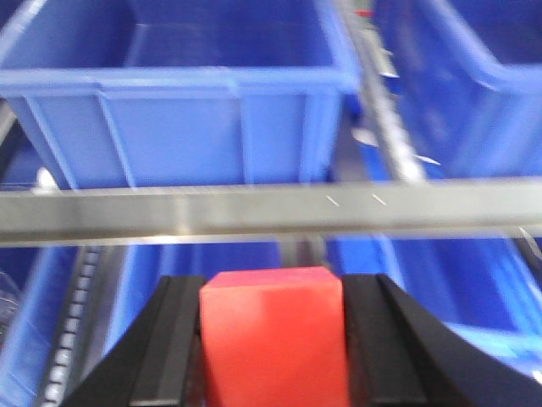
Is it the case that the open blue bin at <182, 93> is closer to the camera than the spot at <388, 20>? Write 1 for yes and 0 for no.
1

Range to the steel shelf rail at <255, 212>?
51.2 cm

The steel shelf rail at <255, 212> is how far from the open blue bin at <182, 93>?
17.0 cm

